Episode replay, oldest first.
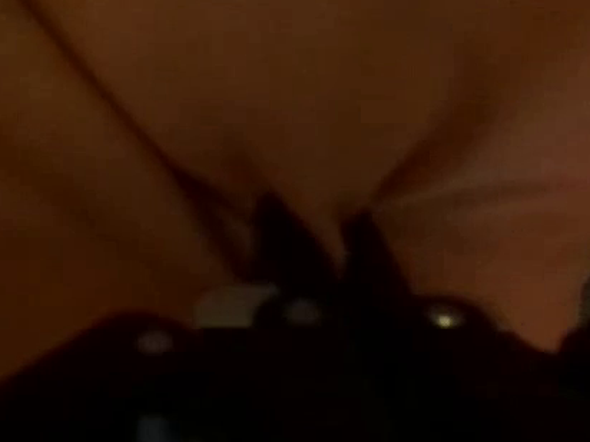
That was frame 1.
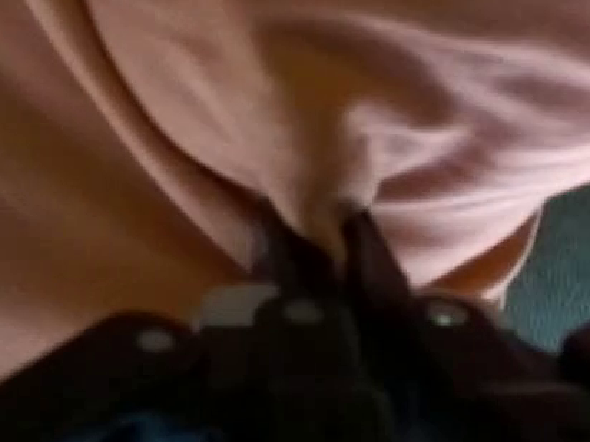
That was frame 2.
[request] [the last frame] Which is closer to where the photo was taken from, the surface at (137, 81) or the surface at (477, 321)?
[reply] surface at (477, 321)
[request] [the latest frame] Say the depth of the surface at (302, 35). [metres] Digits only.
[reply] 0.157
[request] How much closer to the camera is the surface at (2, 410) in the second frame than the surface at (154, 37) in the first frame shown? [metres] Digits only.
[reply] 0.053
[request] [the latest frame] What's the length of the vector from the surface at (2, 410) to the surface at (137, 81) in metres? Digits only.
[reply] 0.079
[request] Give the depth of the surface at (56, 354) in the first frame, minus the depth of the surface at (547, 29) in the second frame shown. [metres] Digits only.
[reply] -0.045
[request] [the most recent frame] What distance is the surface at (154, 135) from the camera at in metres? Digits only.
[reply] 0.175
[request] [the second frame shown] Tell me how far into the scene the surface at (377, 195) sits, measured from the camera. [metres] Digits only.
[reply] 0.173
